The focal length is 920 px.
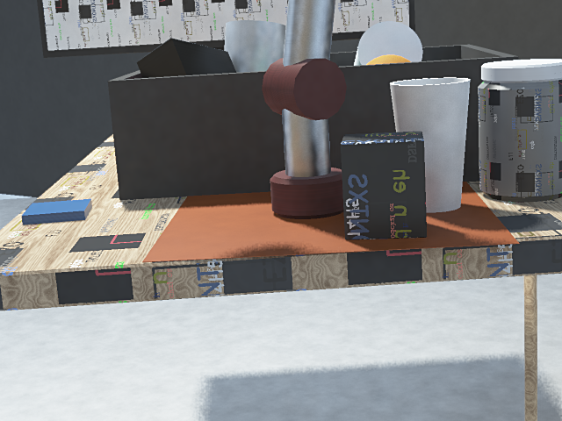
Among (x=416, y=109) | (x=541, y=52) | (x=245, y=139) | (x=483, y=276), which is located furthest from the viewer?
(x=541, y=52)

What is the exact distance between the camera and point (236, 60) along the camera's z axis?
1.088m

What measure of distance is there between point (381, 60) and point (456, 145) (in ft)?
0.646

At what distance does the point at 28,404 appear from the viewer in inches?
98.32

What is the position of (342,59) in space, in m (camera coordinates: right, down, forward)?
(0.078, -0.193, 1.180)

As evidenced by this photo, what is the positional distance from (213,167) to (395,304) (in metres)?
2.283

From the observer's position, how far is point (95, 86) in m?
5.006

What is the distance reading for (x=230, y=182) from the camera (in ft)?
3.041

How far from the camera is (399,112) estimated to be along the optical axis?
0.781m

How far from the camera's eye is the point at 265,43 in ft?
3.555

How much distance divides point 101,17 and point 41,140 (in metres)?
4.068

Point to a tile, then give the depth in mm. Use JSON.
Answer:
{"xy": [57, 211], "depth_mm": 853}

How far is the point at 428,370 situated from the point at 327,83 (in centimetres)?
189.6

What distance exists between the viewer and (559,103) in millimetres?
791

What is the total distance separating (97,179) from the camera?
1068 millimetres

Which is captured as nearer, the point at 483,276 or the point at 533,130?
the point at 483,276

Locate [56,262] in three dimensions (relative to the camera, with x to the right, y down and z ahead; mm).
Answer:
(-171, 40, 706)

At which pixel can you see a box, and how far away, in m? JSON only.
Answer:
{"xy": [384, 185], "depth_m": 0.703}

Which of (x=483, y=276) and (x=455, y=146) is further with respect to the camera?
(x=455, y=146)
